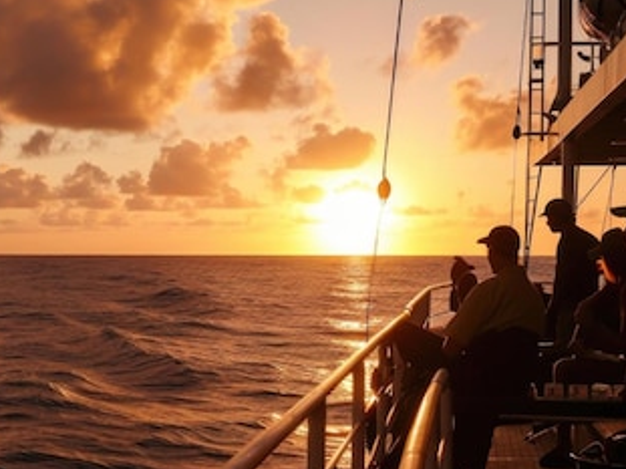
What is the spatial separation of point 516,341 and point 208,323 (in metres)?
68.4

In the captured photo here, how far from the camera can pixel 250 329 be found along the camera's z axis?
234ft

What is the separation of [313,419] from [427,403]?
1.07 meters

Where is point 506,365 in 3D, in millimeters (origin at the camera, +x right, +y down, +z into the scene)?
(1326, 903, 7273)

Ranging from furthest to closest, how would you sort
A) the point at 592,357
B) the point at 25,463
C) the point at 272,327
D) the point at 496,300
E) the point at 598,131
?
the point at 272,327
the point at 25,463
the point at 598,131
the point at 592,357
the point at 496,300

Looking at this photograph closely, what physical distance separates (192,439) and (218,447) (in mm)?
1340

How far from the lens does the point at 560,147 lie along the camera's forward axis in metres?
14.9

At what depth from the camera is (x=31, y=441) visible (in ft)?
84.0

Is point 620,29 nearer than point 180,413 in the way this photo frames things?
Yes

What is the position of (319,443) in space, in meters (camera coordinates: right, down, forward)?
(0.03, 0.91, 4.54)

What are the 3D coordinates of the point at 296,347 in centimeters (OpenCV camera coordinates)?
(-90, 625, 5779)

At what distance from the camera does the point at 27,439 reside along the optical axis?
2596 centimetres

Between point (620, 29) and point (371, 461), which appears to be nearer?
point (371, 461)

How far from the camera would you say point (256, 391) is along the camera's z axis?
36.9 metres

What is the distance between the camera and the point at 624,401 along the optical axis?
699 cm

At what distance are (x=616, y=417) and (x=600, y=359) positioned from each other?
2.01m

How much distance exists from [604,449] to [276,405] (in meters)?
28.6

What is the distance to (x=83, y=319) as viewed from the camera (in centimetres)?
7479

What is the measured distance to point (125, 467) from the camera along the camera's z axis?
2244 centimetres

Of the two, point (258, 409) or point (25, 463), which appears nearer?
point (25, 463)

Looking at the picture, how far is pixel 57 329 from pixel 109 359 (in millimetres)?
19136

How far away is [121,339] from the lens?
184 ft

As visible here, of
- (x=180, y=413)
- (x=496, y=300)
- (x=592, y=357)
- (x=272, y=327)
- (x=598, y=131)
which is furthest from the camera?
(x=272, y=327)
